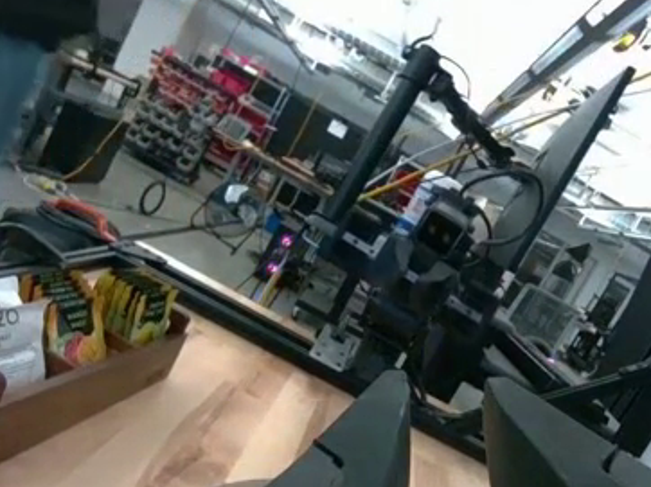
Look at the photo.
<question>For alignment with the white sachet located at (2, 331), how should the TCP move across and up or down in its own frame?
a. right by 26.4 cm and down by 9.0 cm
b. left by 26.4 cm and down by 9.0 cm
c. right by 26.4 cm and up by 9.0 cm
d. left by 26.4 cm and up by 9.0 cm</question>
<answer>b.</answer>
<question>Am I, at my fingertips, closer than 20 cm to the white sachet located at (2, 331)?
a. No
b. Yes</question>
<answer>a.</answer>
